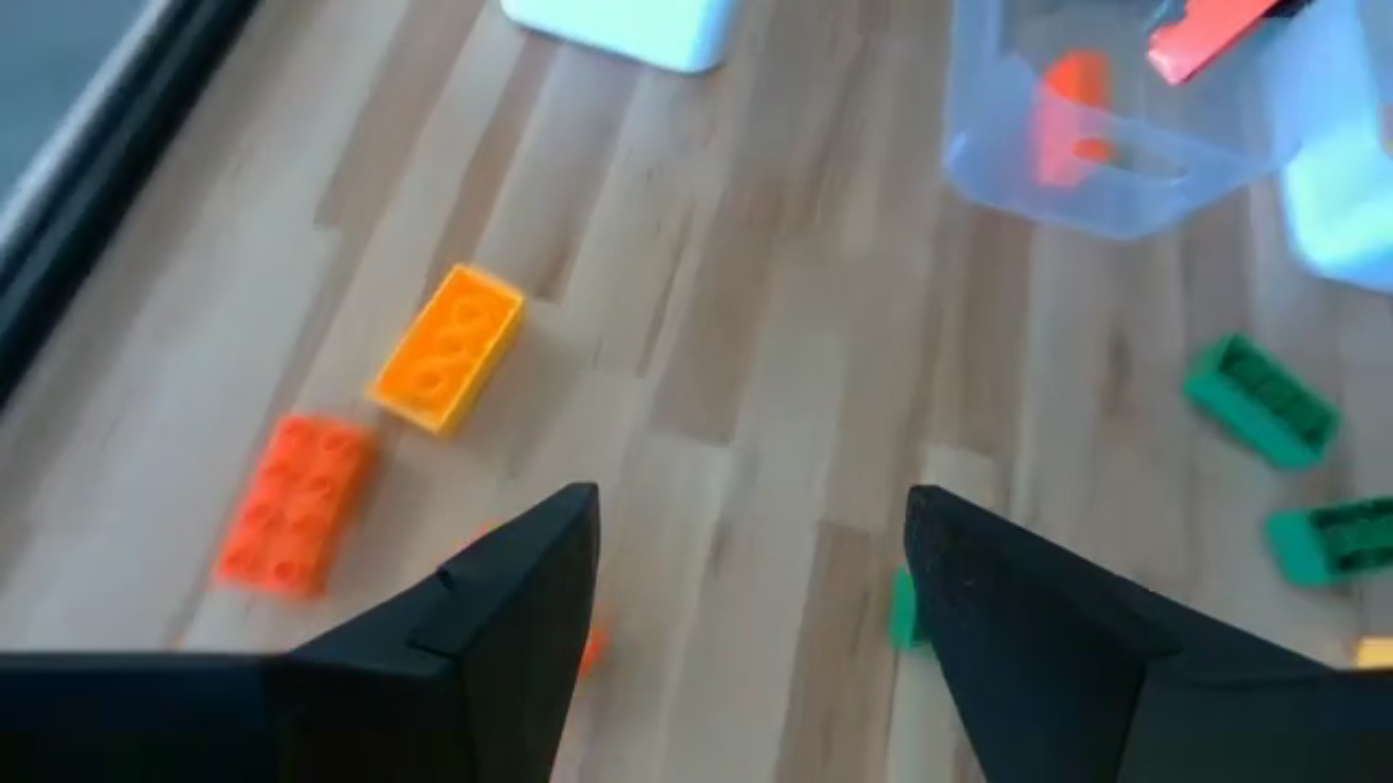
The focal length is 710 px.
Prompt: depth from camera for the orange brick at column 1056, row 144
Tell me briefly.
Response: Roughly 32.1 centimetres from the viewpoint.

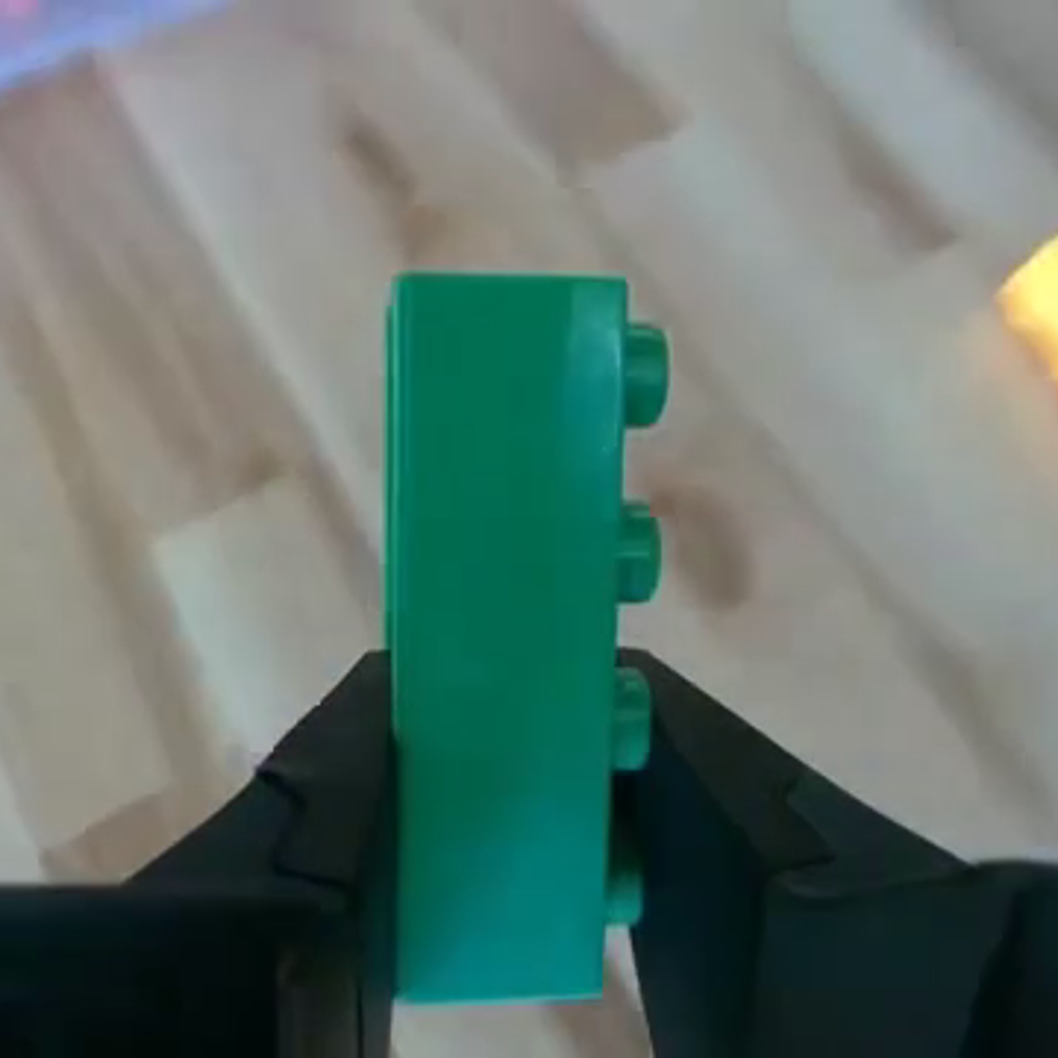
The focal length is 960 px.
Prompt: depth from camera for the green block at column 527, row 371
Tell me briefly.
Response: Roughly 8.2 centimetres from the viewpoint.

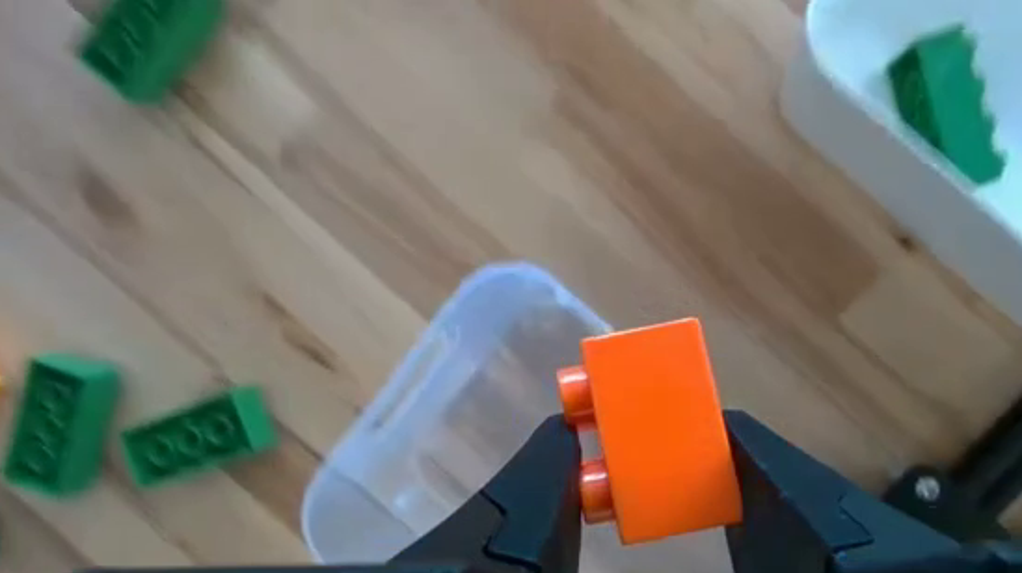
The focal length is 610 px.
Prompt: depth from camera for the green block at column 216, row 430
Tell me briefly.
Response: Roughly 29.1 centimetres from the viewpoint.

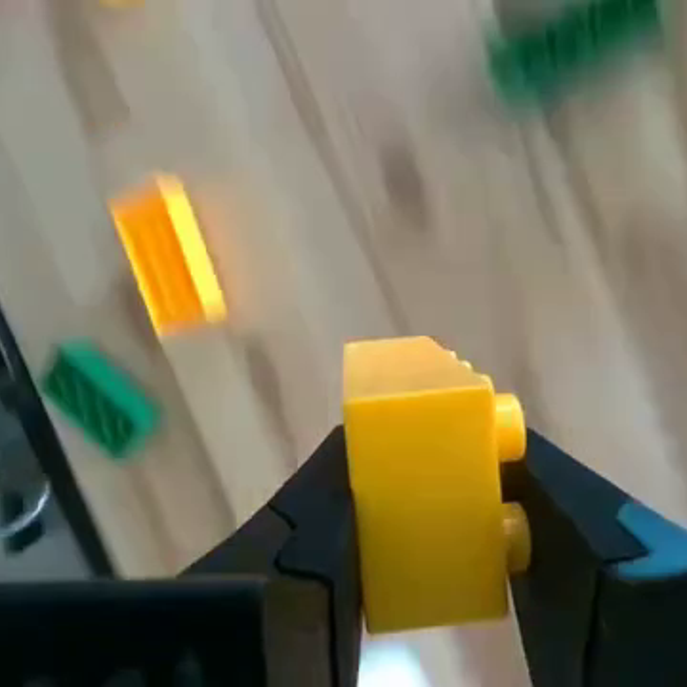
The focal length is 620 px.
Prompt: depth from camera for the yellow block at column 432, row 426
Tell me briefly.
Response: Roughly 7.9 centimetres from the viewpoint.

